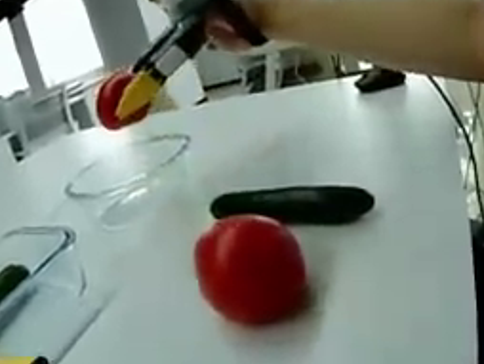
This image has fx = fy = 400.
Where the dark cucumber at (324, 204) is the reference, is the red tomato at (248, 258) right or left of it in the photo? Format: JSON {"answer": "left"}
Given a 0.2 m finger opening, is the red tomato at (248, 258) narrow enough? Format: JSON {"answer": true}
